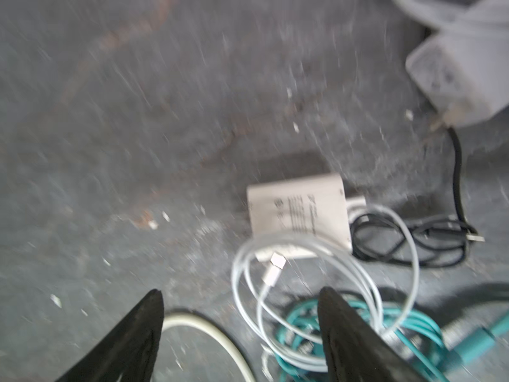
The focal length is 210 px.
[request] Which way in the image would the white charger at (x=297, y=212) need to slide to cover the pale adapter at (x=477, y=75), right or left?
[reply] right
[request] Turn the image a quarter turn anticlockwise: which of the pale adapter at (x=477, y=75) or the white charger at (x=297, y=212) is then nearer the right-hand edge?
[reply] the white charger
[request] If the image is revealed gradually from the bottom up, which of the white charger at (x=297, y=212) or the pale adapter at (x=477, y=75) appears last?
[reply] the pale adapter
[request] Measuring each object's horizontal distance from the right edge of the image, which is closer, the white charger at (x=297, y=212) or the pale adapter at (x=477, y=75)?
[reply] the pale adapter
